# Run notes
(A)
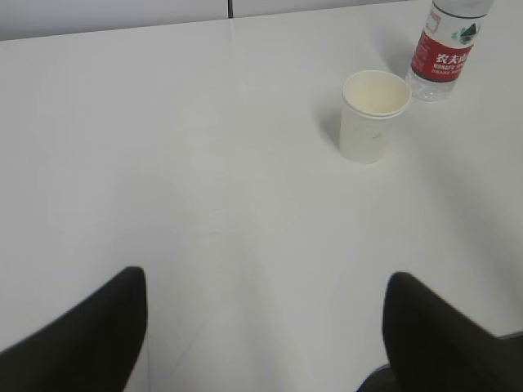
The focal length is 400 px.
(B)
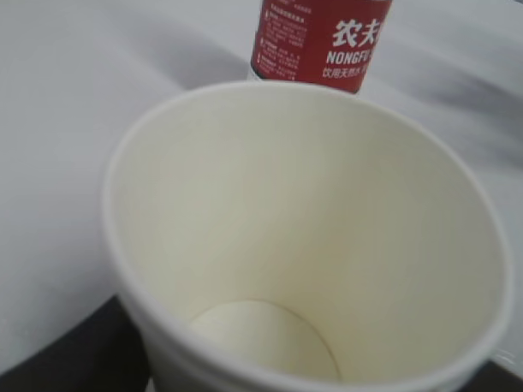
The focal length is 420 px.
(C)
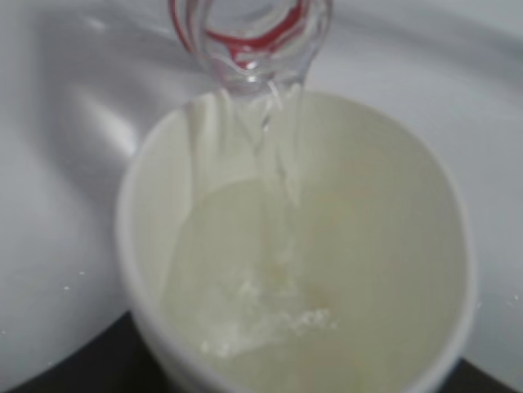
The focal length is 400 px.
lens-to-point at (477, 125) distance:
10 inches.
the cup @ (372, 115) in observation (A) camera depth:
16 inches.
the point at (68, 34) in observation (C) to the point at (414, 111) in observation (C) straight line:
9 inches.
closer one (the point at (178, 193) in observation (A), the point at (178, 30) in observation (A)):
The point at (178, 193) in observation (A).
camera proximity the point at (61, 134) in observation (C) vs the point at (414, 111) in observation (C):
The point at (61, 134) in observation (C).
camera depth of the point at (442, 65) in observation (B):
14 inches.
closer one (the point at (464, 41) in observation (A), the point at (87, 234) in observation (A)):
The point at (87, 234) in observation (A).
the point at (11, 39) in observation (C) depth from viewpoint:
10 inches.
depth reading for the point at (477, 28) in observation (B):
19 inches.
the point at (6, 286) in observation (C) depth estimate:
5 inches.
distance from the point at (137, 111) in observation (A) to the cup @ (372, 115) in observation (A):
12 inches.
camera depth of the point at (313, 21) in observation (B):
7 inches.
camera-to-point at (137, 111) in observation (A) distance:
21 inches.
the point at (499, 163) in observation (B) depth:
10 inches.
